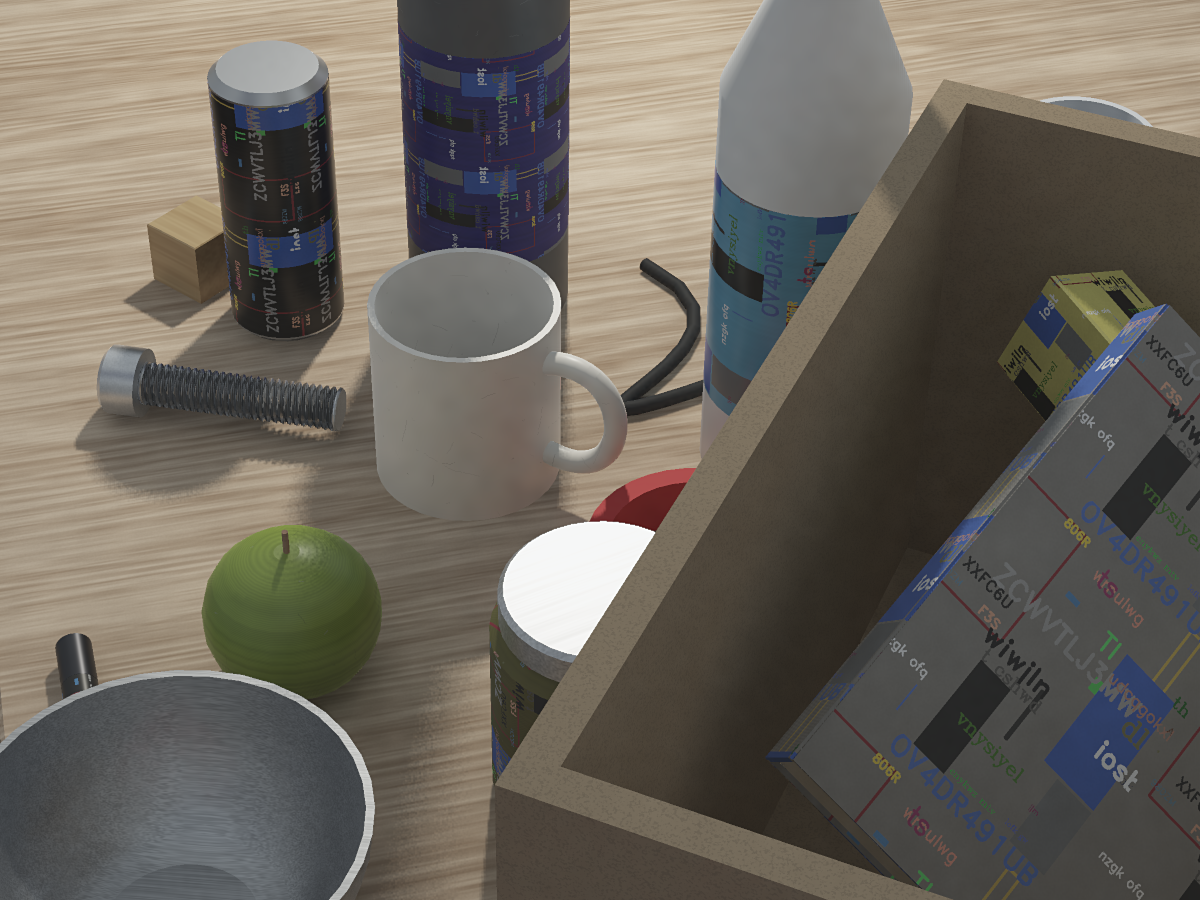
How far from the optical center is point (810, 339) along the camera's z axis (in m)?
0.737

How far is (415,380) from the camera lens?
956 mm

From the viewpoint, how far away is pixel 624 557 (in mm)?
834

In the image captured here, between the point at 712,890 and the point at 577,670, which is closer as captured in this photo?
the point at 712,890

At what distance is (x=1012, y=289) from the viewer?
88.7cm

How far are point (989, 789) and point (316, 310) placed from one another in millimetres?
472

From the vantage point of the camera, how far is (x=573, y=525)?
847mm

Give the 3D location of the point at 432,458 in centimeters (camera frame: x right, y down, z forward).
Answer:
(-7.0, 0.4, 98.0)

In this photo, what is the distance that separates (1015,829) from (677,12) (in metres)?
0.721

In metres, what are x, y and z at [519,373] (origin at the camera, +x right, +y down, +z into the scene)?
(-0.033, -0.031, 0.958)

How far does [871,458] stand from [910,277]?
7.0 centimetres

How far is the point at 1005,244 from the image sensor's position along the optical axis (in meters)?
0.876

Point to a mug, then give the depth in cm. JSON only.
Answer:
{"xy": [476, 406], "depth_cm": 96.0}

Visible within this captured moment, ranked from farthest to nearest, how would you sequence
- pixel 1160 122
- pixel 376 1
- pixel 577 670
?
pixel 376 1 > pixel 1160 122 > pixel 577 670

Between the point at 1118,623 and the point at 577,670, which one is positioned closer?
the point at 577,670

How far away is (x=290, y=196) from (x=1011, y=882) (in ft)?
1.579

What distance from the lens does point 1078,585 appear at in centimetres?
74.3

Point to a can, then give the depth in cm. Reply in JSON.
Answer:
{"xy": [277, 188], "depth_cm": 103.6}

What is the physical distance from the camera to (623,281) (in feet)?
3.725
